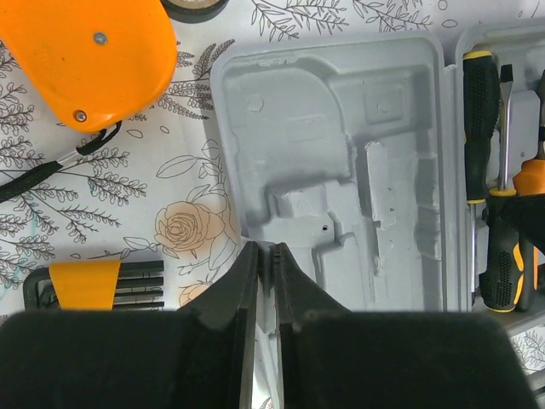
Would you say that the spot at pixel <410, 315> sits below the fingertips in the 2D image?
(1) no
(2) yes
(2)
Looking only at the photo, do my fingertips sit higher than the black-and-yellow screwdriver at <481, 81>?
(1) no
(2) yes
(1)
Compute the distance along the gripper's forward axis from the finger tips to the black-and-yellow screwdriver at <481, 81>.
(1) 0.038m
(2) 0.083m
(2)
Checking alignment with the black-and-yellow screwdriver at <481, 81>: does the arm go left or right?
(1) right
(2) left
(1)
